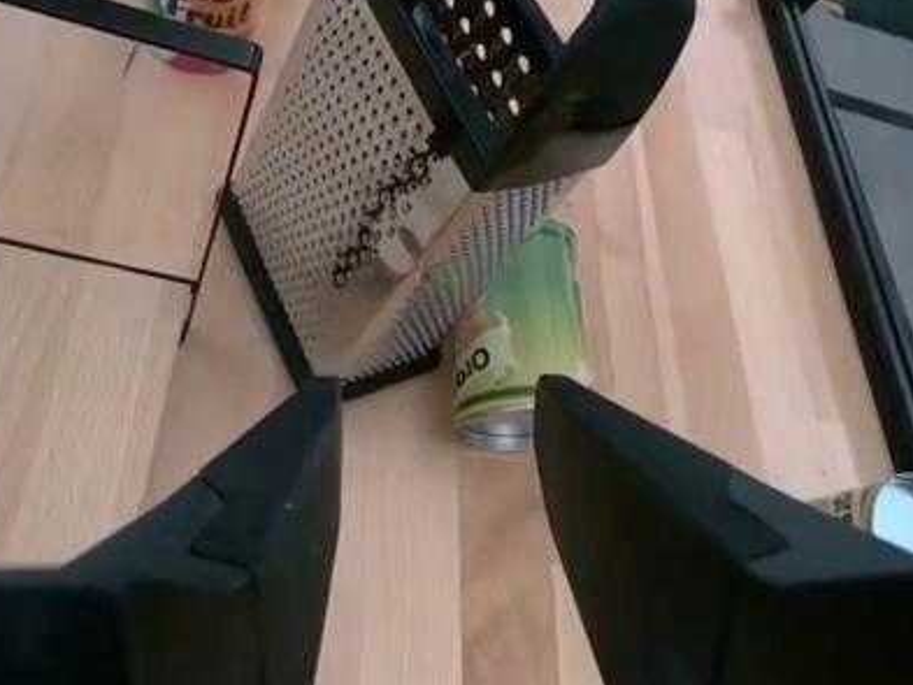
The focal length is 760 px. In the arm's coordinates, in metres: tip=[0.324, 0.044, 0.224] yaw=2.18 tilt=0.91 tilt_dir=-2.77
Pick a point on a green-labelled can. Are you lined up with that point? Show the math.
Green-labelled can: pixel (514, 344)
Spot straight below the gripper: (232, 610)
Error right in the image: about 0.105 m
Error up in the image: about 0.107 m
Image right, in the arm's axes = (cos(yaw), sin(yaw)) = (cos(2.18), sin(2.18)) = (-0.572, 0.820)
Image up, in the arm's axes = (-sin(yaw), cos(yaw)) = (-0.820, -0.572)
Move = error right * image right + error up * image up = 0.105 * (-0.572, 0.820) + 0.107 * (-0.820, -0.572) = (-0.148, 0.025) m
Goal = tip + move = (0.324, 0.044) + (-0.148, 0.025) = (0.176, 0.069) m
Distance to move = sqrt((-0.148)^2 + 0.025^2) = 0.150 m
Lined up (within 0.02 m)? 0.150 >= 0.02, so no
